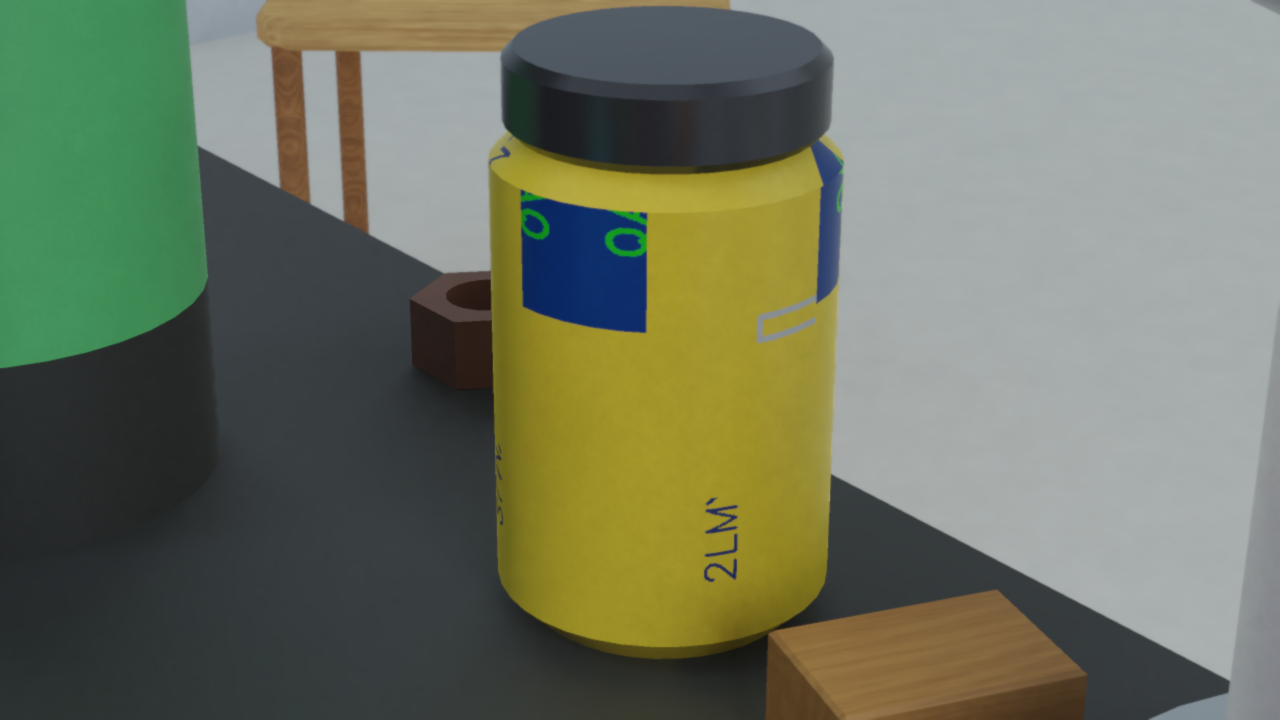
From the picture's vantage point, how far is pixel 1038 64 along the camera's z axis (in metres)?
3.572

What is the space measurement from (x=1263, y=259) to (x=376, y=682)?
2.486 metres

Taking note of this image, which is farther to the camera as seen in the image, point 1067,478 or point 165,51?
point 1067,478

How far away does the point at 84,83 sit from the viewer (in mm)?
395

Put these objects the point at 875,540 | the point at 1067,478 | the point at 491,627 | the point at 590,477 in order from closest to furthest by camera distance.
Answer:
the point at 590,477, the point at 491,627, the point at 875,540, the point at 1067,478

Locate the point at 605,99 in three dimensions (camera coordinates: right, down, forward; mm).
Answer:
(-6, -42, 343)

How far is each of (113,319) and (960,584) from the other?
170 millimetres

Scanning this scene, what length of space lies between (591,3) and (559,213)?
1.689 metres

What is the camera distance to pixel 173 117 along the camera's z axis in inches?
16.48

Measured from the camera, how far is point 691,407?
0.360m

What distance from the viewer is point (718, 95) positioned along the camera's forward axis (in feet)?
1.124

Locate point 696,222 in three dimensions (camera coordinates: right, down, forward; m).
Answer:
(0.009, -0.022, 0.347)

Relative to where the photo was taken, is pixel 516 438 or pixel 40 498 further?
pixel 40 498

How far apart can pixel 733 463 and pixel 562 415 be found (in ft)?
0.099

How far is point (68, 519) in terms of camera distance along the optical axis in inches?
16.58

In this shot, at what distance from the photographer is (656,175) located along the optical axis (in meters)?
0.349

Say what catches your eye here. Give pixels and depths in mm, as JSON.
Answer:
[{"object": "jar", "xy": [664, 325], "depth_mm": 354}]

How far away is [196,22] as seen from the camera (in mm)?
3660
